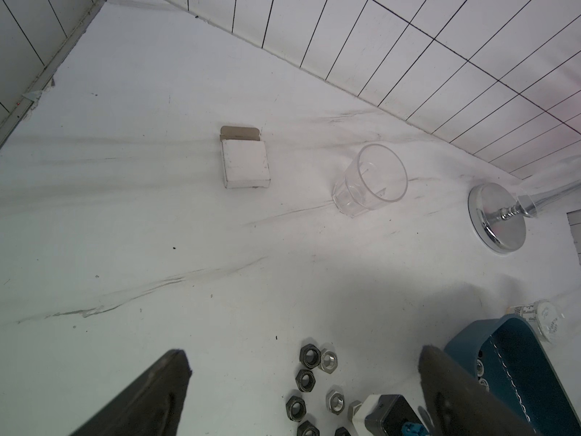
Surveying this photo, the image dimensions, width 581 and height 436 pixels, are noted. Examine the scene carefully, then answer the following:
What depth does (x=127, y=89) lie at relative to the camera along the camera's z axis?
332 millimetres

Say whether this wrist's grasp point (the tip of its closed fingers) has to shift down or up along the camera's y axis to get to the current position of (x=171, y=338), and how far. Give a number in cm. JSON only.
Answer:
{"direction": "down", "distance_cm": 7.3}

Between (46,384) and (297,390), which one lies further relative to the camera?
(297,390)

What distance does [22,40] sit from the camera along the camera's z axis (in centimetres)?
30.7

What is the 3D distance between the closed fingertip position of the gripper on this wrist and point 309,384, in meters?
0.25

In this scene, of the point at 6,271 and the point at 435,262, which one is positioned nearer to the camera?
the point at 6,271

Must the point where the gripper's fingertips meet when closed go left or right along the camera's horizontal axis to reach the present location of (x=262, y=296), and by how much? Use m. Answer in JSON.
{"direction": "left", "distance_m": 0.037}

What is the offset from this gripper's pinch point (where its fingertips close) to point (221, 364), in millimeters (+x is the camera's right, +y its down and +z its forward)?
(-79, 105, 183)

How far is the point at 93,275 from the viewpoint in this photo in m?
0.26

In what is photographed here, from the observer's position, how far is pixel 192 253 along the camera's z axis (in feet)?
0.99

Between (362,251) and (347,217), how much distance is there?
56 millimetres

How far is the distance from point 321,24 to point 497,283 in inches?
22.11

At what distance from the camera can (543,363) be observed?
0.37 metres

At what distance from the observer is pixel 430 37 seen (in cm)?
40.2

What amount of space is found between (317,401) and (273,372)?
66 mm

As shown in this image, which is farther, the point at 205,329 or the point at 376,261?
the point at 376,261

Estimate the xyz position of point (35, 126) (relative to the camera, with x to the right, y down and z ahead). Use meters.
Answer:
(-0.290, -0.097, 0.283)

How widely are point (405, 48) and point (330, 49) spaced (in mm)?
129

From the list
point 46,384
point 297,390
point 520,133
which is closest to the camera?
point 46,384

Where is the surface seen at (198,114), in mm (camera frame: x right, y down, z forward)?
(-134, -142, 359)

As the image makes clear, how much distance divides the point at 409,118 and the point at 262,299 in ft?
1.57

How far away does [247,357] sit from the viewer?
28.9cm

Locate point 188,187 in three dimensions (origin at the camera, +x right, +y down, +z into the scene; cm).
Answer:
(-13.3, -3.8, 32.3)

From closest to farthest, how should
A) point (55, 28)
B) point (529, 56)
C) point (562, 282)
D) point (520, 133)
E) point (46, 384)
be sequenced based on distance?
point (46, 384)
point (55, 28)
point (529, 56)
point (520, 133)
point (562, 282)

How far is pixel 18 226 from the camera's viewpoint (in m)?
0.25

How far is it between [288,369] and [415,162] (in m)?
0.43

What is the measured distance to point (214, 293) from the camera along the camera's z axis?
0.974 feet
